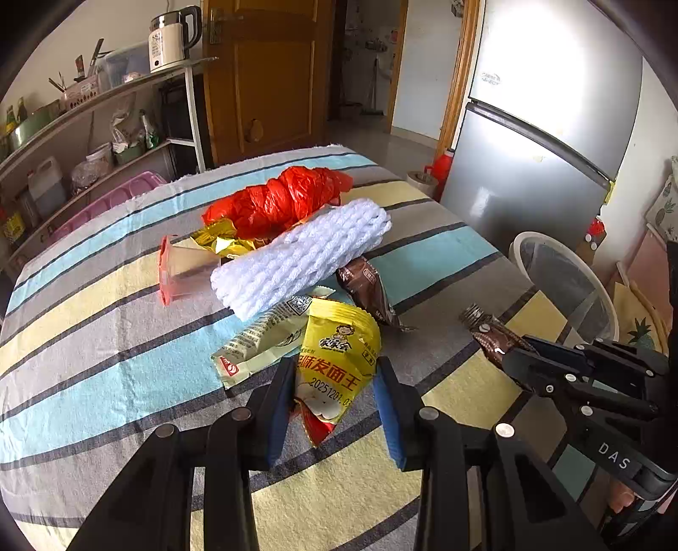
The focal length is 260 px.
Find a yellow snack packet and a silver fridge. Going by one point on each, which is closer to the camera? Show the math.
Yellow snack packet: pixel (342, 339), depth ≈ 11.2 cm
Silver fridge: pixel (521, 125), depth ≈ 44.1 cm
Depths: 11.2 < 44.1
Closer to the camera: yellow snack packet
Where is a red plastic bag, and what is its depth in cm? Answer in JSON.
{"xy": [259, 211], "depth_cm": 18.4}
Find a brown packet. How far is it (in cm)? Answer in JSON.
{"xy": [493, 335], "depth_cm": 14.3}
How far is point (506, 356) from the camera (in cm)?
13.2
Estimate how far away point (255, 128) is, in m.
1.02
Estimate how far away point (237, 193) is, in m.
0.18
